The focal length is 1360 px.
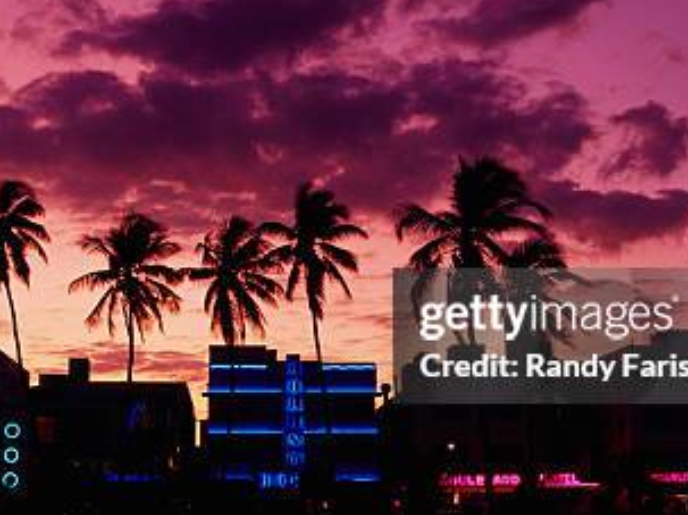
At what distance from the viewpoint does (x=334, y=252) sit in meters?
69.7

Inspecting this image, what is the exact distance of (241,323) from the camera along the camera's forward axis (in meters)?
74.2

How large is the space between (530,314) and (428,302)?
855cm

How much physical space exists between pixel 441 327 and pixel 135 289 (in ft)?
69.3

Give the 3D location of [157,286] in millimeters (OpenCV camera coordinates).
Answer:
(-10545, 1680, 76850)

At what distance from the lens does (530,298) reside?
6933cm

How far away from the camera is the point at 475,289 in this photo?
65243 mm

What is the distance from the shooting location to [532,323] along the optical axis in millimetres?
72381

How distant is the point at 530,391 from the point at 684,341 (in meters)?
9.52

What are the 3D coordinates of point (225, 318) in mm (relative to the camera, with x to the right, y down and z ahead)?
(-6342, 3290, 73096)

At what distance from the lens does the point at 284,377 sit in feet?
262

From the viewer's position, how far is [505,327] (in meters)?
70.3

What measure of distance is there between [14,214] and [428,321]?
26.8 m

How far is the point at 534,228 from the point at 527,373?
15.9m

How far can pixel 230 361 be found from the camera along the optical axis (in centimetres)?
7912

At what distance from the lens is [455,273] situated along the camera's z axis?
212ft

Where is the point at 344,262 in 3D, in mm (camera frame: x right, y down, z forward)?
(-10, 225, 69215)

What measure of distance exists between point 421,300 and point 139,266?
18863 millimetres
